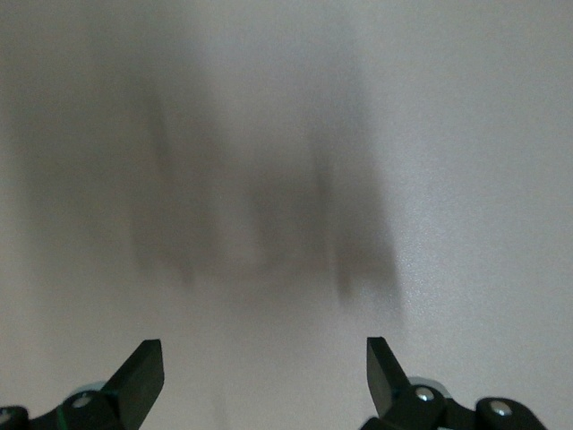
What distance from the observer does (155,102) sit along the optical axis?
20.5 cm

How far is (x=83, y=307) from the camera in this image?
8.79 inches

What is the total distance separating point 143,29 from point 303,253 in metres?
0.16

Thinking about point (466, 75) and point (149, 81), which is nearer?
point (466, 75)

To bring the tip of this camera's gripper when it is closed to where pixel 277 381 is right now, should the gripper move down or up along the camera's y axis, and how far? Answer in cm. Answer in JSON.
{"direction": "down", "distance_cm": 4.0}

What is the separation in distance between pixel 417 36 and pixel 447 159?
67 mm

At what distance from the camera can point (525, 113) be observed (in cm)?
17.6

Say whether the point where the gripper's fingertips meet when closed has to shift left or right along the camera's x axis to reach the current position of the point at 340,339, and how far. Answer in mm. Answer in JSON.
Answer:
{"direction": "right", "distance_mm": 41}

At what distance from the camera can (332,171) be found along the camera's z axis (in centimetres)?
19.3

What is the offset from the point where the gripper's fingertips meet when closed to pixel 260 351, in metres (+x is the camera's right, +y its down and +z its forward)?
(-0.006, 0.022, 0.044)

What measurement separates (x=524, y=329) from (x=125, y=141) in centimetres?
25.1

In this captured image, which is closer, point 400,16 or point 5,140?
point 400,16

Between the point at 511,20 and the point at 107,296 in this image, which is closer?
the point at 511,20

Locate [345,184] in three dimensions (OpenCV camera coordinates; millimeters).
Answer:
(31, -17, 192)

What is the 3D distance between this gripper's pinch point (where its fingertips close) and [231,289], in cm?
5.2

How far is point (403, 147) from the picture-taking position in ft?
0.61

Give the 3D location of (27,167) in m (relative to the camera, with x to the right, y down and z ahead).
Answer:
(-0.169, -0.032, 0.221)

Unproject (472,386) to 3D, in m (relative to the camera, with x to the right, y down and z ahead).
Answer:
(0.102, 0.095, 0.191)

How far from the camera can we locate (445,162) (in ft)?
0.60

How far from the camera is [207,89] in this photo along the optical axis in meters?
0.20

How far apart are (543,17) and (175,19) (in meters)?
0.20

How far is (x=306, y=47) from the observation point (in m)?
0.19

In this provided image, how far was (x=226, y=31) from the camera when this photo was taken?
0.20m

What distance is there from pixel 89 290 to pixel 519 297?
255mm

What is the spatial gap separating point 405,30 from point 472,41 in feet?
0.11
